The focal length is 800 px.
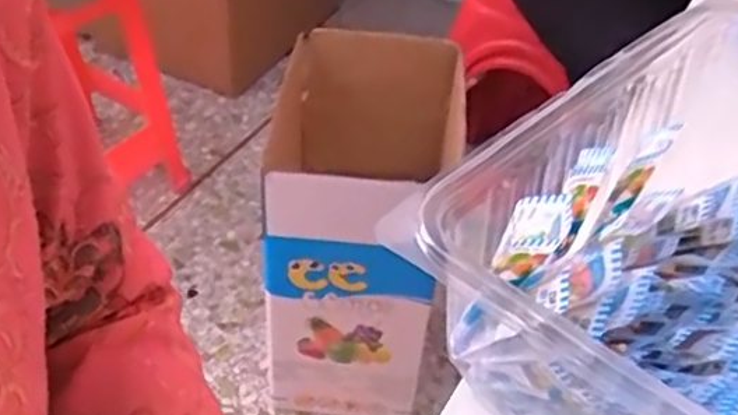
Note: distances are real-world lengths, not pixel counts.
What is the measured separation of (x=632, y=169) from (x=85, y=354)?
1.053 feet

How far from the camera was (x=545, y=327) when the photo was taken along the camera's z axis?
0.342m

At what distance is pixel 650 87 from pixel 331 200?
436 mm

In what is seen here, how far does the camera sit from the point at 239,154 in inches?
64.86

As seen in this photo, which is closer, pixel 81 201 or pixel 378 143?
pixel 81 201

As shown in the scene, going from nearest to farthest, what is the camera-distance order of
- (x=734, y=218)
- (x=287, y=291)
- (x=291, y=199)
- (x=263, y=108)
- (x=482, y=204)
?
(x=482, y=204) < (x=734, y=218) < (x=291, y=199) < (x=287, y=291) < (x=263, y=108)

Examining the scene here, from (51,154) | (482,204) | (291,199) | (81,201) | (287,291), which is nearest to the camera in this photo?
(51,154)

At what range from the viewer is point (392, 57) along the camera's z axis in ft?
3.632

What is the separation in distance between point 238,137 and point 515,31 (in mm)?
711

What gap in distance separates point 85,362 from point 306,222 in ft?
1.852

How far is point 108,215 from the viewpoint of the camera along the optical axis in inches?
13.20

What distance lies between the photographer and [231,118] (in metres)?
1.714

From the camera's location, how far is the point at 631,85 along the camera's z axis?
0.487 meters

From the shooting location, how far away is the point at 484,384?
453 millimetres

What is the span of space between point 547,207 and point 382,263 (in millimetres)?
555

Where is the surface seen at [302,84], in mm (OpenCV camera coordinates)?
(-95, -169, 1132)

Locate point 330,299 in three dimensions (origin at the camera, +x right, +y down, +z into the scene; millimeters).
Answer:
(-51, 121, 1025)

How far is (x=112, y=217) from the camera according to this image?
336 millimetres

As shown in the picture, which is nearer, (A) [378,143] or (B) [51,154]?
(B) [51,154]

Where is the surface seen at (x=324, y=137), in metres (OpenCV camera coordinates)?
(-0.066, -0.099, 1.173)

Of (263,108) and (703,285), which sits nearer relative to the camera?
(703,285)

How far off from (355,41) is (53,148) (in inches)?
33.88

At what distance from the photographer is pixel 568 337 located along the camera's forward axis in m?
0.336
